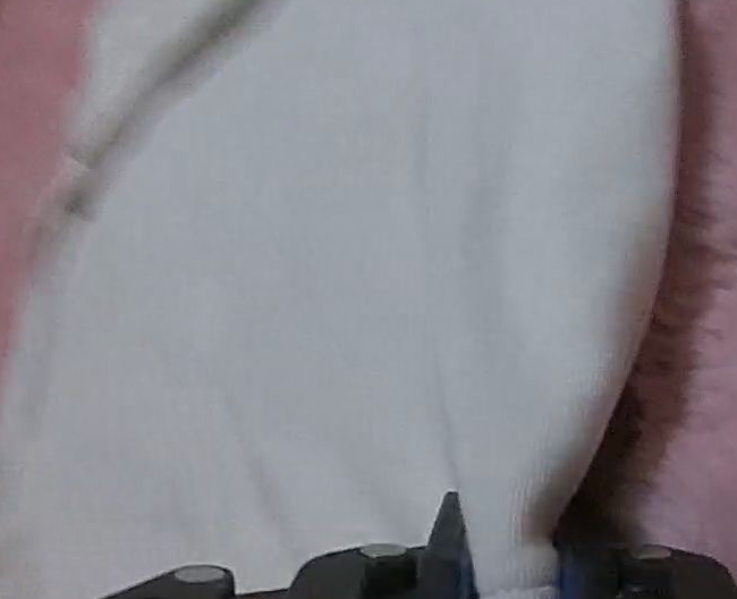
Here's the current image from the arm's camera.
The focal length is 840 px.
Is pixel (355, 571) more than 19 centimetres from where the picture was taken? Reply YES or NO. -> NO.
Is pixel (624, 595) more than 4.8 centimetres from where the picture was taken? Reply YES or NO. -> YES.
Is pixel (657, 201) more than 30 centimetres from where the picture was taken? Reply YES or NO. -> NO.
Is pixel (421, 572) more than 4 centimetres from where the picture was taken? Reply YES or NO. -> YES.
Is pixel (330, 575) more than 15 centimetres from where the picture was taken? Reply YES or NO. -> NO.
